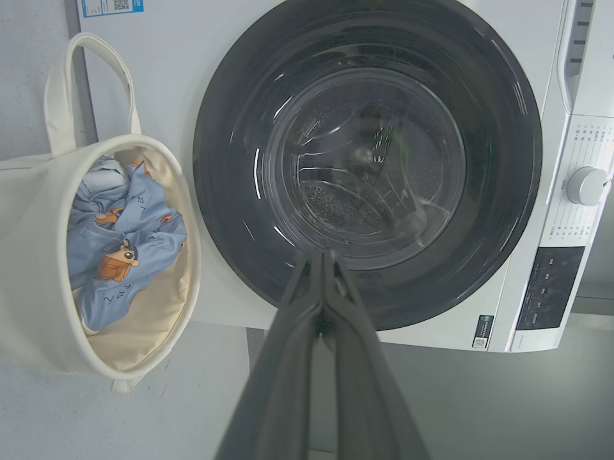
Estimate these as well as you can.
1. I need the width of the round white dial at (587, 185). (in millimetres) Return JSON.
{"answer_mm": 53}
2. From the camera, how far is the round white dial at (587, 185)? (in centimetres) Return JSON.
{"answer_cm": 43.7}
